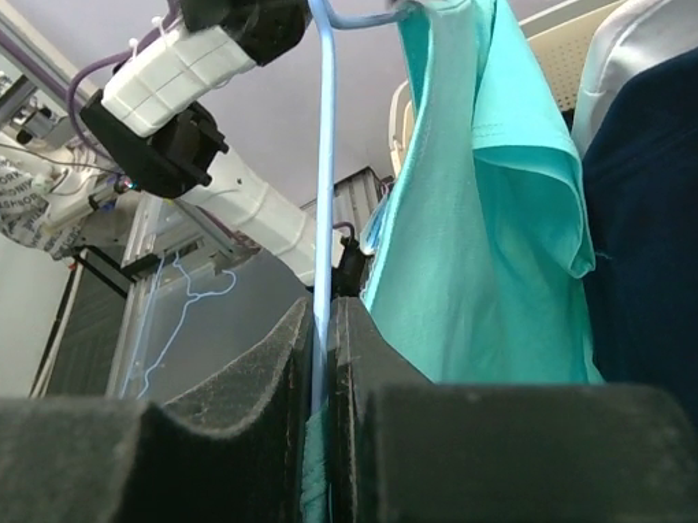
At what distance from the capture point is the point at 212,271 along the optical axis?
3.447ft

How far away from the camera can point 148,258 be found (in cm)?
117.0

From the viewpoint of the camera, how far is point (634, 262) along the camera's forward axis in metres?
0.267

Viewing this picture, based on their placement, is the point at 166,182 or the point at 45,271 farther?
the point at 45,271

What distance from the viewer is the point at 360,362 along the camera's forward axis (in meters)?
0.094

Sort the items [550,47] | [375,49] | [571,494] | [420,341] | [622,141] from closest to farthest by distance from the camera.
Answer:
1. [571,494]
2. [420,341]
3. [622,141]
4. [550,47]
5. [375,49]

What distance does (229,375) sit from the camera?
0.088 meters

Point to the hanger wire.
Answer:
(323, 156)

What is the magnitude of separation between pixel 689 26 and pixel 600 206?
89mm

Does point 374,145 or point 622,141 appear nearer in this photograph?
point 622,141

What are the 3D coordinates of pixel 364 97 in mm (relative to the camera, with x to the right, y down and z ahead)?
(26, -269, 877)

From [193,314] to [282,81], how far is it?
17.78 inches

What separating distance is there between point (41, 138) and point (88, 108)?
59.0 centimetres

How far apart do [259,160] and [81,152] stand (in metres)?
0.798

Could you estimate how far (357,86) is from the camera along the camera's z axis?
2.827 ft

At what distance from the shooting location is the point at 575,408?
0.033 meters

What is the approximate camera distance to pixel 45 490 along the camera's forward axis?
3.0cm

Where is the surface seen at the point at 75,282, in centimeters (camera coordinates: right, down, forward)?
(-153.7, 11.9, 303.7)
